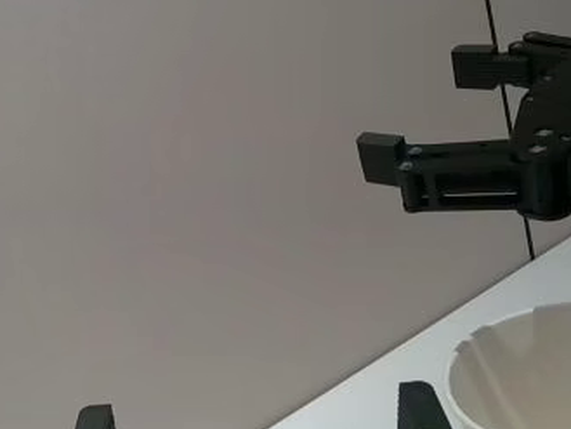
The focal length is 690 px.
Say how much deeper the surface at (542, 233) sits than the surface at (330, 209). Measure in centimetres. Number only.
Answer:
12.3
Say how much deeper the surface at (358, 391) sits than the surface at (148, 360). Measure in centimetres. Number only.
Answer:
6.7
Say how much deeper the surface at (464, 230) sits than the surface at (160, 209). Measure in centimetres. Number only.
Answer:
13.9
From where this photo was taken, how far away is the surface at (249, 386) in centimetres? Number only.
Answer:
43.7
